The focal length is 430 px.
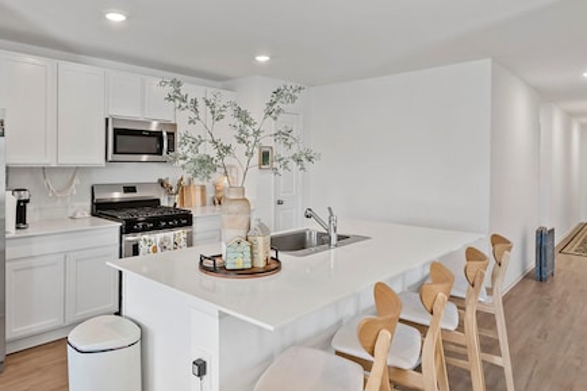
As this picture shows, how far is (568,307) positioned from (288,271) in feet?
12.2

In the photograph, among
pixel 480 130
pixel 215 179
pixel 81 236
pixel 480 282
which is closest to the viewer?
pixel 480 282

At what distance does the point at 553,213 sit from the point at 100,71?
7489 millimetres

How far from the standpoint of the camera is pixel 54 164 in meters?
3.36

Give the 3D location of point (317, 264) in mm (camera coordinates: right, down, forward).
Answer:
(112, 344, 2232)

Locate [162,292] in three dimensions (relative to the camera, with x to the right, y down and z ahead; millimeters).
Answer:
(-597, 438, 1924)

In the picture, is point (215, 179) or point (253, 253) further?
point (215, 179)

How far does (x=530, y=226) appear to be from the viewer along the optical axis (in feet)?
19.5

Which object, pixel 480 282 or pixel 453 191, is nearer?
pixel 480 282

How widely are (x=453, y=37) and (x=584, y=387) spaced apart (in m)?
2.54

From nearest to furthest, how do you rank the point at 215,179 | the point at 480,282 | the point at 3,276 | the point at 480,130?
the point at 480,282 → the point at 3,276 → the point at 480,130 → the point at 215,179

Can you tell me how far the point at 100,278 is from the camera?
3468mm

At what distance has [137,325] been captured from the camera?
2.03 metres

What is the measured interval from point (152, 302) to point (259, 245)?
563mm

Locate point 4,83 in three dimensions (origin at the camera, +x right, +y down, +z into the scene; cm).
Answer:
(-220, -85, 296)

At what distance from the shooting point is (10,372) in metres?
2.80

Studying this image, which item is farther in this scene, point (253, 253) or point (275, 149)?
point (275, 149)

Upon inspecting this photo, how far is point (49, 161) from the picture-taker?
3.32 metres

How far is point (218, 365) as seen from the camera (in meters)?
1.63

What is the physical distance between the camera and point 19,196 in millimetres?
3191

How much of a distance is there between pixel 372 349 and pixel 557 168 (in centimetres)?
796

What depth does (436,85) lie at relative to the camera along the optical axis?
4.48 meters

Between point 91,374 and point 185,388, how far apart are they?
16.6 inches
